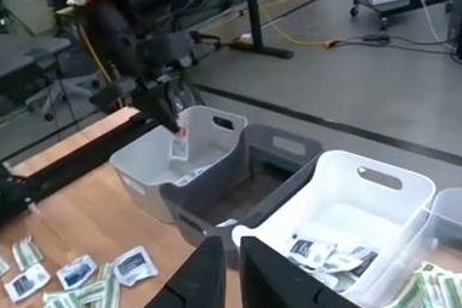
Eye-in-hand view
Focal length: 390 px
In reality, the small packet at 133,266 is 5 centimeters wide.
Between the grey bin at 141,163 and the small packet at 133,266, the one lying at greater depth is the grey bin.
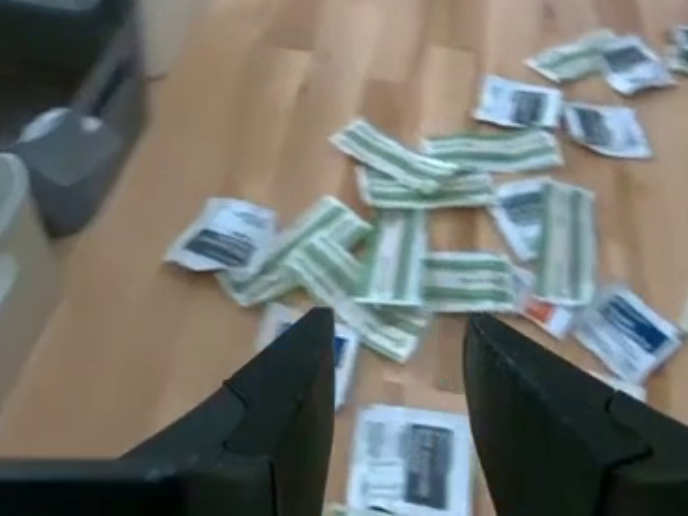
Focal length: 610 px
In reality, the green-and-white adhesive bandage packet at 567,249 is 3 centimeters wide.
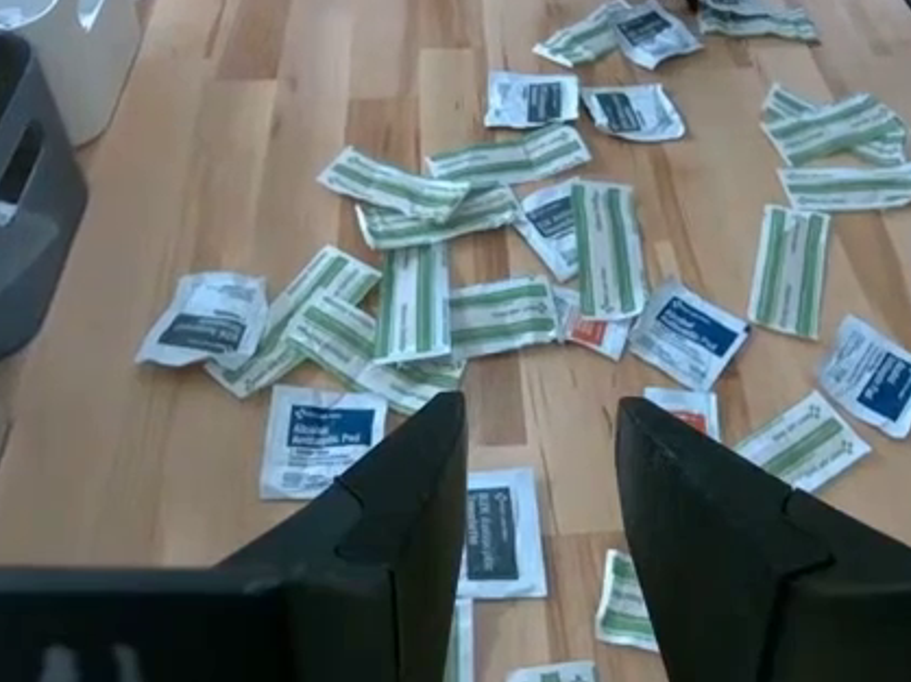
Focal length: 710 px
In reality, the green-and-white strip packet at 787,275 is 3 centimeters wide.
